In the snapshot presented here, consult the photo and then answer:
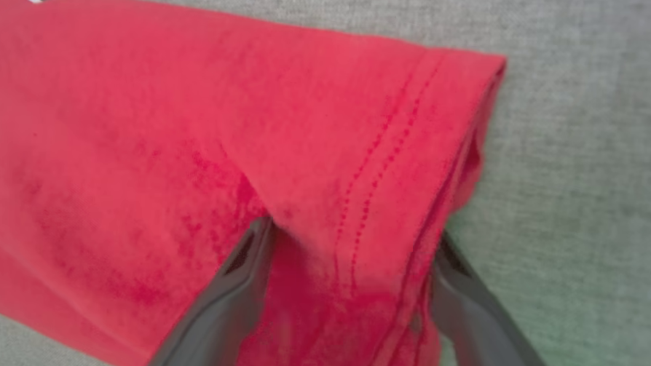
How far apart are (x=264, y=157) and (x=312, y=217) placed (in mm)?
22

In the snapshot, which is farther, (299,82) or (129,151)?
(129,151)

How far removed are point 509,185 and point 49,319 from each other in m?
0.18

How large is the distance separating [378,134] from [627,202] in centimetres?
6.2

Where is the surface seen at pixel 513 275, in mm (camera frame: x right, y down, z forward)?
(48, 24, 88)

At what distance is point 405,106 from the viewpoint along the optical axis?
0.08m

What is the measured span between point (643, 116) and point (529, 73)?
2.8cm

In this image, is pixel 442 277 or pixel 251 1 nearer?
pixel 442 277

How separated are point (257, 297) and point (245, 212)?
1.27 inches

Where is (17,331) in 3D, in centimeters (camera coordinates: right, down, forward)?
(-14.0, 6.8, 15.8)

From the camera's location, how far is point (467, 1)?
95mm

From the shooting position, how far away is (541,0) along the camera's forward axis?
0.09m

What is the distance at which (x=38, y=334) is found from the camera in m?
0.15

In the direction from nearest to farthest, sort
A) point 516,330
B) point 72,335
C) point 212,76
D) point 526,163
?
point 516,330
point 526,163
point 212,76
point 72,335

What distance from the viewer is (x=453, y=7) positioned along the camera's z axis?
9.6 cm

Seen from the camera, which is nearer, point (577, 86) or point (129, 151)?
point (577, 86)

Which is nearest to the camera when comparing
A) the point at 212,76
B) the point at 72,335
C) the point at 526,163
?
the point at 526,163

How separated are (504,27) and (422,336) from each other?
0.277ft

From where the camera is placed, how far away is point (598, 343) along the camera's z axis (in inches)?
3.16

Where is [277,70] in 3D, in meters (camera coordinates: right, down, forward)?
(-0.013, -0.030, 0.100)

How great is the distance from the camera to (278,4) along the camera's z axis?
0.11 m

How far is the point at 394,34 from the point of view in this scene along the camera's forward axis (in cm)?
10.1

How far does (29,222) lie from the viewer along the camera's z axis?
140 millimetres
